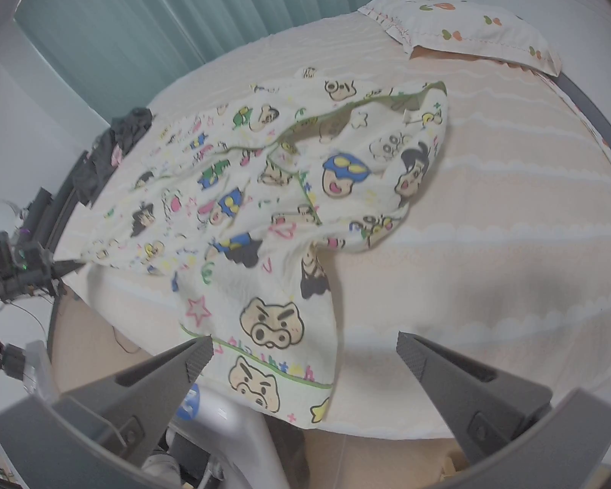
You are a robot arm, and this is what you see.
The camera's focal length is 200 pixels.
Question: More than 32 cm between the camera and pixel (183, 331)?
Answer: No

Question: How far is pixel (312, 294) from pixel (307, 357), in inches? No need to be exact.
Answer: The segment joining pixel (312, 294) and pixel (307, 357) has a length of 2 in.

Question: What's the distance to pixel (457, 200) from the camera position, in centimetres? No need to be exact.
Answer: The range from the camera to pixel (457, 200) is 14 cm.

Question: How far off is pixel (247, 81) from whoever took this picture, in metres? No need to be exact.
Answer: Seen from the camera, pixel (247, 81) lies at a depth of 0.41 m.

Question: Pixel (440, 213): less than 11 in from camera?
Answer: Yes

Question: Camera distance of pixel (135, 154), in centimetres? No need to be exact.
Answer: Pixel (135, 154) appears at a camera distance of 48 cm.

